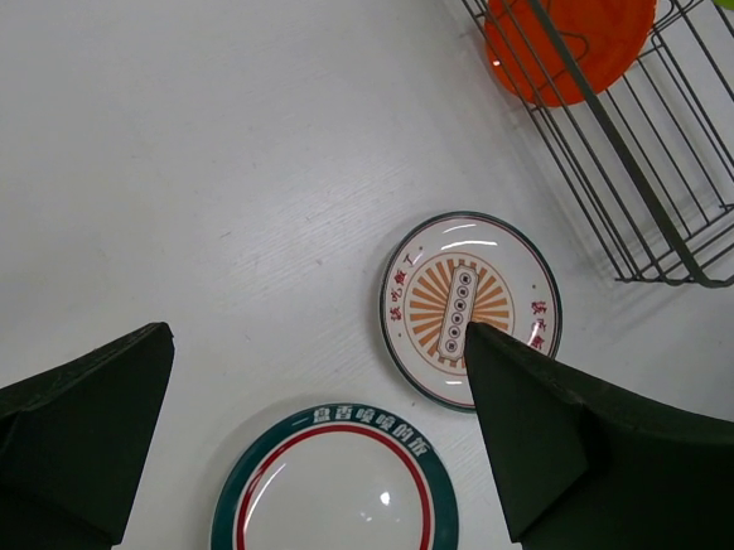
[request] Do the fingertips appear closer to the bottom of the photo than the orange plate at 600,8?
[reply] Yes.
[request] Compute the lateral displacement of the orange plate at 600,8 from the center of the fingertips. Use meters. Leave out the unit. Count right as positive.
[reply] 0.23
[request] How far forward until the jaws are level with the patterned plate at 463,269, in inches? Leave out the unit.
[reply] 8
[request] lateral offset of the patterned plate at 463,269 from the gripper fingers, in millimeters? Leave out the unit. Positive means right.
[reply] 126
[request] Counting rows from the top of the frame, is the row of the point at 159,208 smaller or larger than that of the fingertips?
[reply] Smaller.
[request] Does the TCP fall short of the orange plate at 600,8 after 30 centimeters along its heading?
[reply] Yes.
